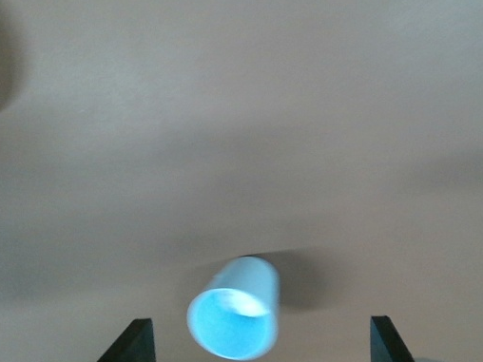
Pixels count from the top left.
Query: Tell me how to nudge the arm so it's aiming right at the cup at pixel [235, 322].
[A] 3.8 centimeters to the right; 8.9 centimeters up [B] 3.8 centimeters to the right; 8.9 centimeters down [C] 3.8 centimeters to the left; 8.9 centimeters up [D] 3.8 centimeters to the left; 8.9 centimeters down
Result: D
Query: Forward distance along the gripper's axis, fingertips to the cup at pixel [235, 322]?
[A] 17.5 centimeters [B] 29.7 centimeters
Result: A
